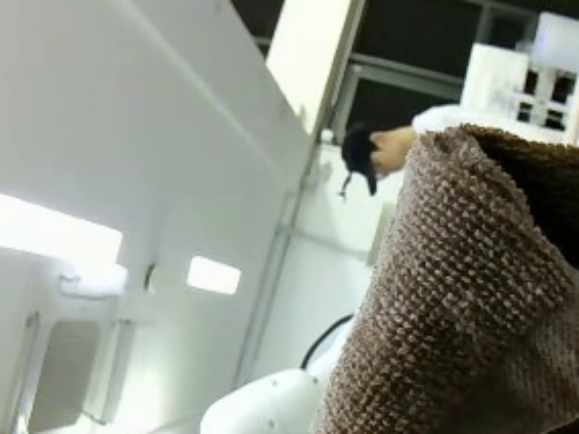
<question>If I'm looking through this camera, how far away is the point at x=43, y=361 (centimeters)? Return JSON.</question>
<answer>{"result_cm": 284.7}</answer>
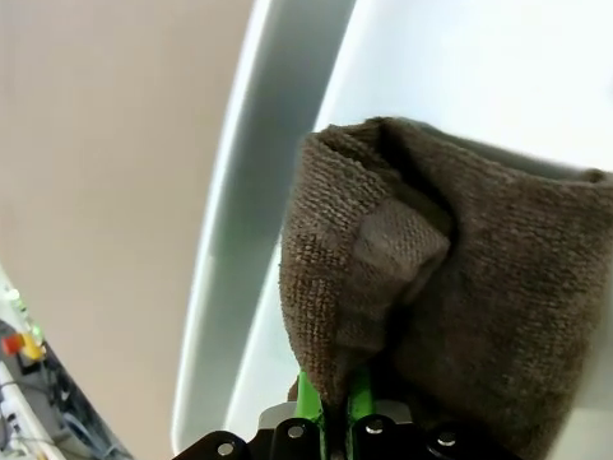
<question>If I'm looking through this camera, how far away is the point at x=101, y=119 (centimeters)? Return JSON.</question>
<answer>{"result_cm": 23.7}</answer>
